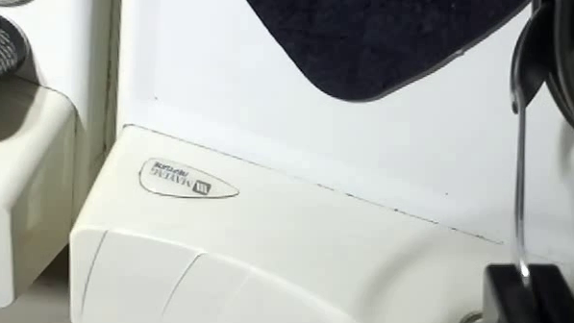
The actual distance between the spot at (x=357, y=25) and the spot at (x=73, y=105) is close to 210 mm.
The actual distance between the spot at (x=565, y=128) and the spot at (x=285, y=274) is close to 202 mm.
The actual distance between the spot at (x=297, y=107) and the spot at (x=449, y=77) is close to 101 mm.
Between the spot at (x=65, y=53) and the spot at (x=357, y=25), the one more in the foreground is the spot at (x=357, y=25).
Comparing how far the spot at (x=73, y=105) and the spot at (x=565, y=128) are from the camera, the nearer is the spot at (x=565, y=128).
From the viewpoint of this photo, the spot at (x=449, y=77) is 426 mm away.
